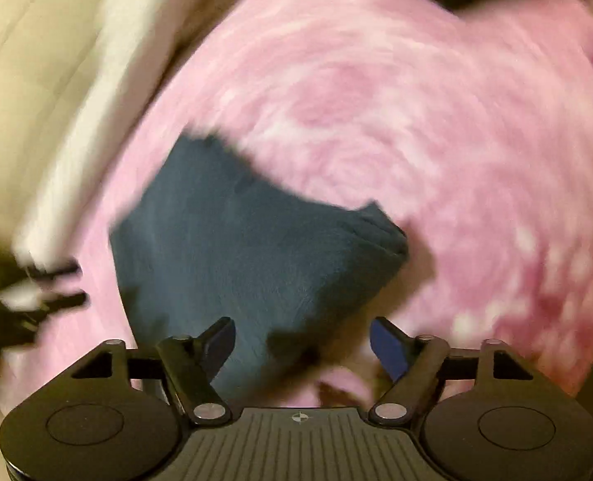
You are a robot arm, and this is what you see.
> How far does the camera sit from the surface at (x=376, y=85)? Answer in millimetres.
roughly 216 millimetres
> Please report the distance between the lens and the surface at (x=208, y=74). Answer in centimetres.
roughly 35.8 centimetres
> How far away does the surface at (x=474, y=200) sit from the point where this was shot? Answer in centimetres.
roughly 14.9 centimetres
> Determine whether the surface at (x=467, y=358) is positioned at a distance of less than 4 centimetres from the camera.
no
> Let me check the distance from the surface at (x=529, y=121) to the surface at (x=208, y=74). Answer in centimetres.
roughly 37.0 centimetres
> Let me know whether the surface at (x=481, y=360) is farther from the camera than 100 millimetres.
no
